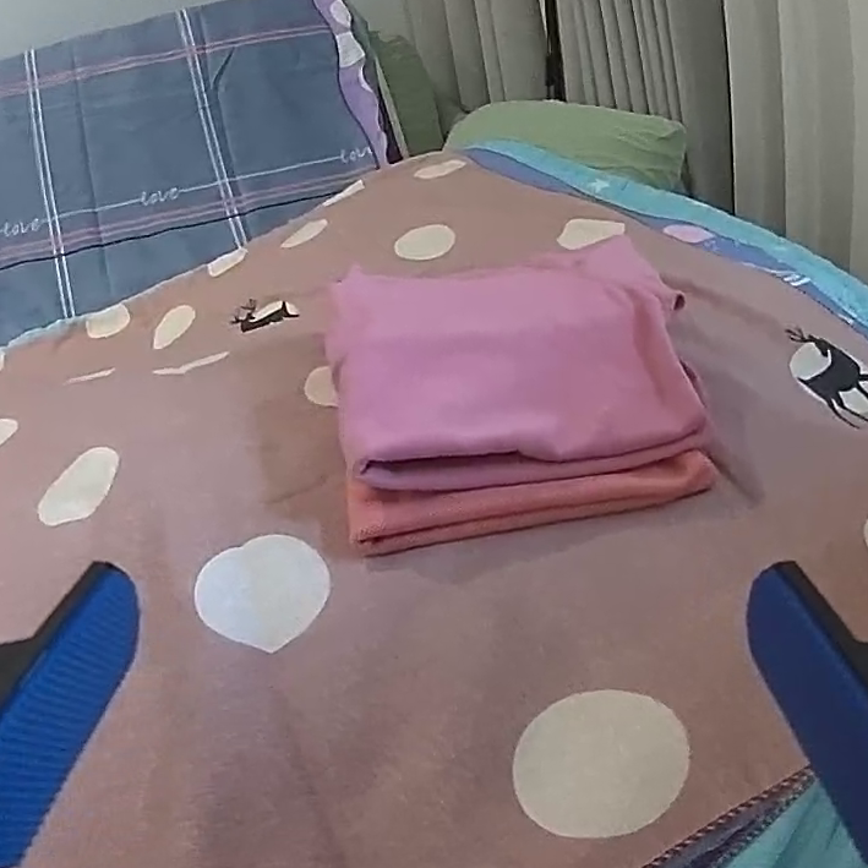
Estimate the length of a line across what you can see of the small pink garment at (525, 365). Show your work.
Actual size ≈ 18.5 cm
Edges: (336, 389), (673, 347)
Size in the image = √((673 - 336)² + (389 - 347)²) = 340 px
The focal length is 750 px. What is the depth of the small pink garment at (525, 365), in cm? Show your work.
Depth = focal length × actual size / size in the image = 750 × 18.5 / 340 = 40.8 cm
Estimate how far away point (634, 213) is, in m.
0.771
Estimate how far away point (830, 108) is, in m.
0.880
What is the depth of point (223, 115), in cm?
127.1
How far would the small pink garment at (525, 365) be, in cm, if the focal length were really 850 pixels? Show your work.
Depth = focal length × actual size / size in the image = 850 × 18.5 / 340 = 46.2 cm
